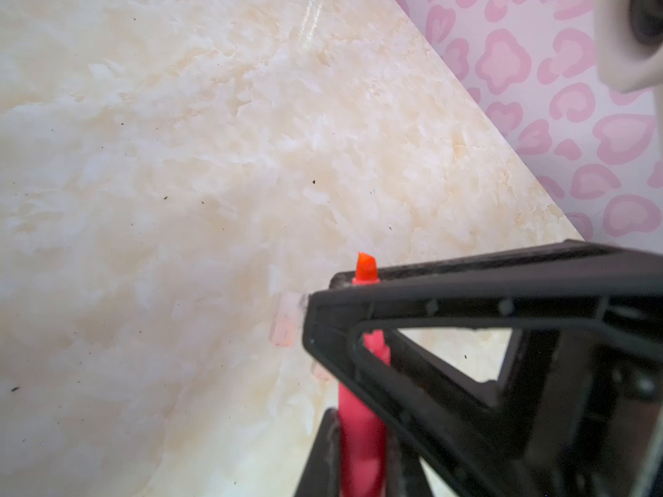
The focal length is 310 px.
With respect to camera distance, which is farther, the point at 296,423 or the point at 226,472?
the point at 296,423

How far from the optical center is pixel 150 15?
304mm

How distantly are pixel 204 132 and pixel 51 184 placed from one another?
10.7 cm

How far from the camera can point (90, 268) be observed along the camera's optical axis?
207mm

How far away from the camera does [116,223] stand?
222 millimetres

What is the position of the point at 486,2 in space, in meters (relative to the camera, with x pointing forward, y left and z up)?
(0.472, -0.248, 0.366)

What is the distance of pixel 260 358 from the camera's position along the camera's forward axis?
0.723 feet

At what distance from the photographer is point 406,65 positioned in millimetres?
448

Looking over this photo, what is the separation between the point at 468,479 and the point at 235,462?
0.171 metres

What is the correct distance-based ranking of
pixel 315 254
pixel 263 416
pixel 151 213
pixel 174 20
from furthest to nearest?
1. pixel 174 20
2. pixel 315 254
3. pixel 151 213
4. pixel 263 416

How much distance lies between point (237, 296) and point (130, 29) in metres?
0.244

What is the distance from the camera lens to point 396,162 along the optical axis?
1.165 ft

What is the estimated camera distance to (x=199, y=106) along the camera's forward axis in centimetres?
28.4

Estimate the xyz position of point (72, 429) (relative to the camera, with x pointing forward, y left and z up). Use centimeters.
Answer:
(17.5, 13.4, -8.9)

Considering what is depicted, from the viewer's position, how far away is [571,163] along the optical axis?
47.7 cm

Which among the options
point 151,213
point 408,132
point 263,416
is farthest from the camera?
point 408,132

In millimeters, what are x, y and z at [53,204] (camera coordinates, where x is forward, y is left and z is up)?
(214, 174, 26)

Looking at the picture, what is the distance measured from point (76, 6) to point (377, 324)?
1.188ft

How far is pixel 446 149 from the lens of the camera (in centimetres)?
40.5

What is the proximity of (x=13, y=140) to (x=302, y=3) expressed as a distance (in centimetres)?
34.0

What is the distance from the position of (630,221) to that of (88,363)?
26.69 inches

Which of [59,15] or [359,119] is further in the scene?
[359,119]

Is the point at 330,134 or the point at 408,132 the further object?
the point at 408,132
